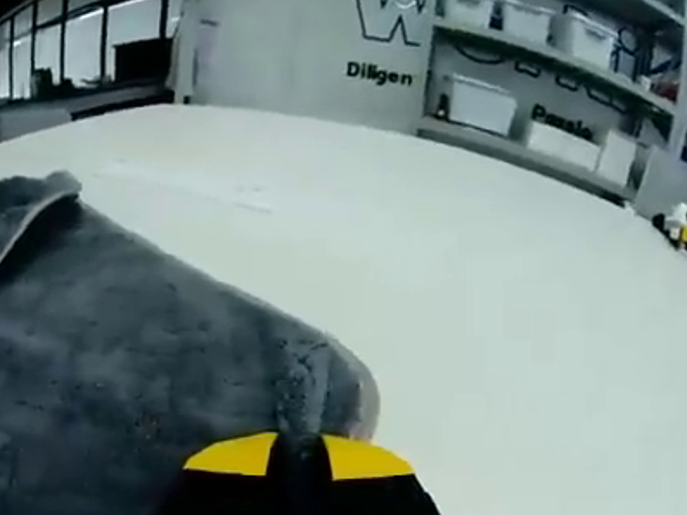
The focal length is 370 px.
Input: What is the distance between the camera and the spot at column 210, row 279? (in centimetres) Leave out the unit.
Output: 19.8
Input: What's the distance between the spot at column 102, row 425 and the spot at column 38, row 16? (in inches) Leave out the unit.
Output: 251.6
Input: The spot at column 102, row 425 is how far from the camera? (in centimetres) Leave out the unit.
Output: 9.7
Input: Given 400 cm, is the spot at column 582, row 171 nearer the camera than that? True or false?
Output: True.
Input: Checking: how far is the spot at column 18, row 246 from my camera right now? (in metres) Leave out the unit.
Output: 0.163
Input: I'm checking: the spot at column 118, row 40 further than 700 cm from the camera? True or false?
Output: False.
